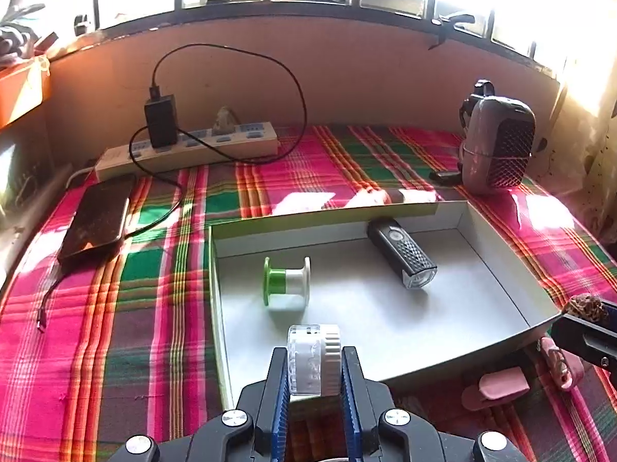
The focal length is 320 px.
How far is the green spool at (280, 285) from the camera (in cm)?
20.4
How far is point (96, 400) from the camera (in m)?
0.161
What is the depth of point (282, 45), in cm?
39.3
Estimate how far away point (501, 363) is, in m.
0.195
